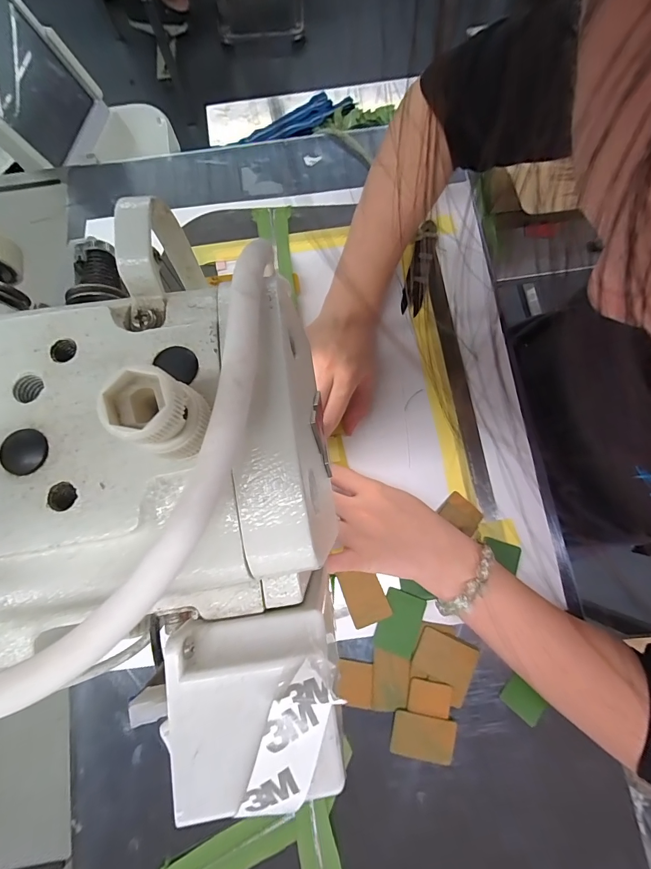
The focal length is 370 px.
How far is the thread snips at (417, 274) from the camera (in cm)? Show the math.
Edge pixels: (431, 220), (410, 311)
Real size ~ 10.0 cm
Size in the image = sqrt((431 - 410)**2 + (311 - 220)**2) = 93 px
Distance from the camera = focal length * real size / size in the image = 370 * 10.0 / 93 = 39.8 cm
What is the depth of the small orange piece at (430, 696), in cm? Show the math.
Edge pixels: (408, 694), (452, 703)
Real size ~ 3.8 cm
Size in the image = sqrt((452 - 408)**2 + (703 - 694)**2) = 45 px
Distance from the camera = focal length * real size / size in the image = 370 * 3.8 / 45 = 31.2 cm
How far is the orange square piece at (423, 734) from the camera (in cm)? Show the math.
Edge pixels: (392, 731), (455, 744)
Real size ~ 5.4 cm
Size in the image = sqrt((455 - 392)**2 + (744 - 731)**2) = 64 px
Distance from the camera = focal length * real size / size in the image = 370 * 5.4 / 64 = 31.2 cm
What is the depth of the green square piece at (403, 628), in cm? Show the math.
Edge pixels: (408, 593), (391, 654)
Real size ~ 5.6 cm
Size in the image = sqrt((408 - 391)**2 + (654 - 593)**2) = 63 px
Distance from the camera = focal length * real size / size in the image = 370 * 5.6 / 63 = 32.9 cm
